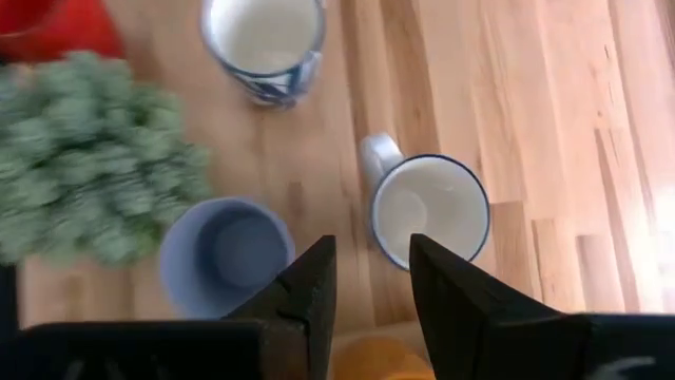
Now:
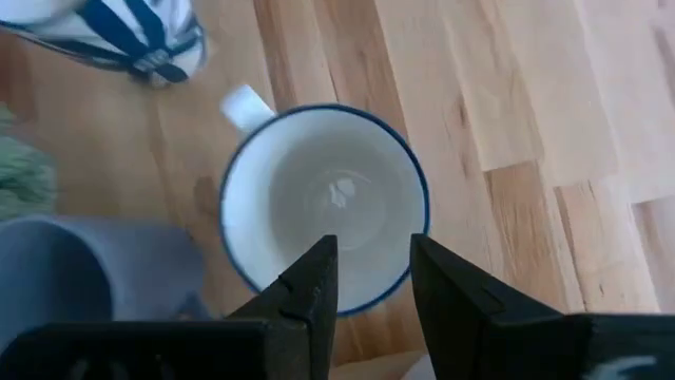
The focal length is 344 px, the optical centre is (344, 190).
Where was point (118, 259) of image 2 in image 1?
[283, 231]
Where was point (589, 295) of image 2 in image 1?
[546, 292]
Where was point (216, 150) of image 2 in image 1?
[306, 163]
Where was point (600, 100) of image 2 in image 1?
[563, 167]
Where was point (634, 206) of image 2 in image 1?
[576, 237]
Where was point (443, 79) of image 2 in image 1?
[469, 138]
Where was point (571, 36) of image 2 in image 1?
[549, 123]
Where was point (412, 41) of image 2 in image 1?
[452, 109]
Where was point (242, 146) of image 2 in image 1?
[388, 171]
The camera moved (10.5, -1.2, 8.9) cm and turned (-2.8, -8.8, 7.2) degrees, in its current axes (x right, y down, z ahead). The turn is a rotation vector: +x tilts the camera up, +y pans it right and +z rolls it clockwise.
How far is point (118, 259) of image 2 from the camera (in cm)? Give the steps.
In image 1: (283, 231)
Lens distortion: small
Corrected for the turn = (283, 231) rotated by (2.8, 8.8, -7.2) degrees = (341, 217)
Shift in x = 341 - 118 = 223 px
Pixels from centre = 341 - 344 = -3 px
Depth = (focal length * move right - pixels from centre * move ahead) / shift = (344 * 10.5 - (-3) * 8.9) / 223 = (3612 - (-26.7)) / 223 = 3638.7 / 223 = 16.3 cm
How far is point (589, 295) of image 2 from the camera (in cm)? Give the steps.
In image 1: (546, 292)
Lens distortion: small
Corrected for the turn = (546, 292) rotated by (2.8, 8.8, -7.2) degrees = (633, 252)
Shift in x = 633 - 589 = 44 px
Pixels from centre = 633 - 344 = 289 px
Depth = (focal length * move right - pixels from centre * move ahead) / shift = (344 * 10.5 - 289 * 8.9) / 44 = (3612 - 2572.1) / 44 = 1039.9 / 44 = 23.6 cm
